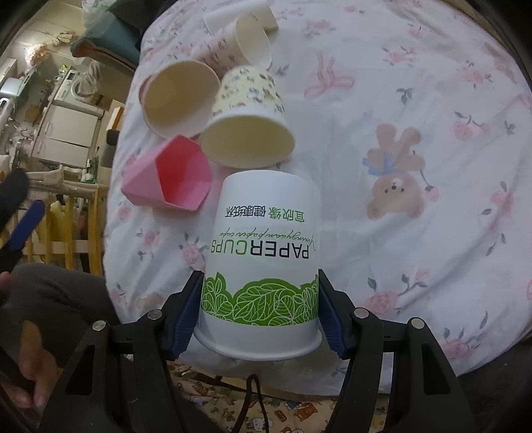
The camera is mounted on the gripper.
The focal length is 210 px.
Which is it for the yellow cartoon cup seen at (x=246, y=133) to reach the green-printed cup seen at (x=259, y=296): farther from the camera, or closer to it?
closer
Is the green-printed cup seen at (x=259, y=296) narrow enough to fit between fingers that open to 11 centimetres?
yes
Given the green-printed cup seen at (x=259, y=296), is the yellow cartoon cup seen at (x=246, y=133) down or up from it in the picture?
up
